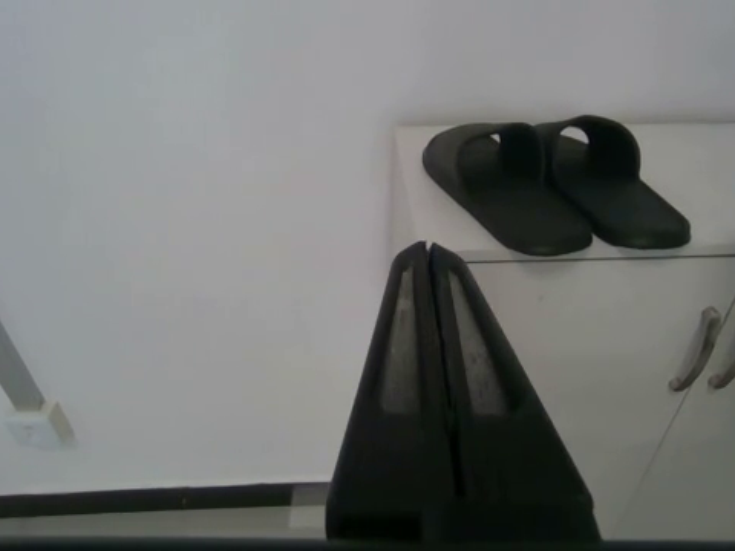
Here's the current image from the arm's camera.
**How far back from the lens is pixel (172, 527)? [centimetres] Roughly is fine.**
I'd estimate 86 centimetres.

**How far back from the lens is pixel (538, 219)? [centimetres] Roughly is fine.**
I'd estimate 33 centimetres.

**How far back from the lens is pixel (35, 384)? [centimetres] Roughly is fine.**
I'd estimate 74 centimetres.

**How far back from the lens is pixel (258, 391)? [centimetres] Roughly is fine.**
I'd estimate 77 centimetres.

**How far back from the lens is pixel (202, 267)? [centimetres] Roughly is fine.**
I'd estimate 64 centimetres.

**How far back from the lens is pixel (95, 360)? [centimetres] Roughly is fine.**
I'd estimate 72 centimetres.

